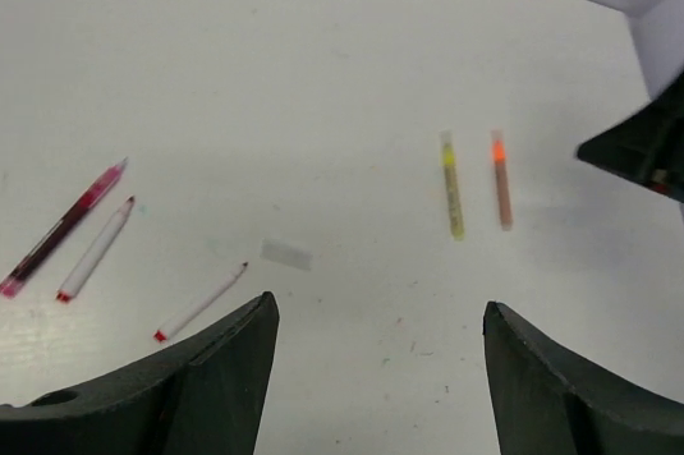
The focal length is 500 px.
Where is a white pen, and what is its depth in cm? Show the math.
Location: (68, 289)
Edges: (61, 300), (133, 201)
Size in the image = √((133 - 61)² + (300 - 201)²) = 122 px
Actual size ≈ 8.4 cm
Depth = focal length · actual size / size in the image = 500 · 8.4 / 122 = 34.4 cm
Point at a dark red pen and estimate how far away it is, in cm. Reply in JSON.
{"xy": [97, 189], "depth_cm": 36.2}
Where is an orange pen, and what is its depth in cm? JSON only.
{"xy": [503, 193], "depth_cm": 56.1}
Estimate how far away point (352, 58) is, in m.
0.509
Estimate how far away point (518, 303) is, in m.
0.536
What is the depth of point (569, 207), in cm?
61.4
